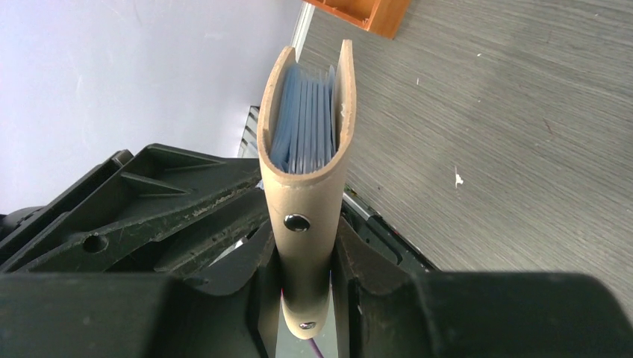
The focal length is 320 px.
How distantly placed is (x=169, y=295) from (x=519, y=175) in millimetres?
339

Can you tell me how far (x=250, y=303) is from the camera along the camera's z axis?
69mm

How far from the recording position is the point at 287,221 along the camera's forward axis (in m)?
0.085

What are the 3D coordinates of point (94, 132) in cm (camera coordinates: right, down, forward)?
(-33.9, -7.9, 49.7)

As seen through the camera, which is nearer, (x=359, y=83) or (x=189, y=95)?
(x=359, y=83)

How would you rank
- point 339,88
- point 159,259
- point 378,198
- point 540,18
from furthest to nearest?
point 378,198, point 540,18, point 159,259, point 339,88

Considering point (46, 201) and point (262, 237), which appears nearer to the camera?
point (262, 237)

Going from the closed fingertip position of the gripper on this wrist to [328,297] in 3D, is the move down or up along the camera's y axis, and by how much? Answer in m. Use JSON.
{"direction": "down", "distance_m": 0.027}

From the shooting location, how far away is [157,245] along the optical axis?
16.1cm

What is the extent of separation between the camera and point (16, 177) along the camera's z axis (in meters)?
0.467

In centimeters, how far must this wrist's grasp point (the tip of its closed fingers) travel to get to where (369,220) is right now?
30.1

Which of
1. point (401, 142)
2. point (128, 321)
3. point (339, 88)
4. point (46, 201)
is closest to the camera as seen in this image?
point (128, 321)

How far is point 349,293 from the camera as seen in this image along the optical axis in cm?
7.5

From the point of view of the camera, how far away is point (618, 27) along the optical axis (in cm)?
24.4

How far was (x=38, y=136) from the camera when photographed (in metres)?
0.454

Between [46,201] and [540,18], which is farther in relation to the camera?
[46,201]

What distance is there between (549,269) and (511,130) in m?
0.132

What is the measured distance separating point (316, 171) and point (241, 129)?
0.609 metres

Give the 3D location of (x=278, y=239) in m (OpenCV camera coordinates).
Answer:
(-0.010, 0.017, 0.096)

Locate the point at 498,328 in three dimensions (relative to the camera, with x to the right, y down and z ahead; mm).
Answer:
(18, 14, 30)

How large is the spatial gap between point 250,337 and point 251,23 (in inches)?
22.35

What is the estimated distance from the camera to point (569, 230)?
27.6 cm

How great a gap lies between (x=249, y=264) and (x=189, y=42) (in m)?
0.512

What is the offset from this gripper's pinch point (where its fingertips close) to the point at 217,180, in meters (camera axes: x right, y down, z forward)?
(-0.043, -0.019, 0.008)

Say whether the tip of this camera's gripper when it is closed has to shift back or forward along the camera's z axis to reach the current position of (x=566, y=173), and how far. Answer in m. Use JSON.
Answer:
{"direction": "forward", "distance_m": 0.125}

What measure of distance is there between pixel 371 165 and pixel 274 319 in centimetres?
34.5

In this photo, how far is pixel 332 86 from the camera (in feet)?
0.321
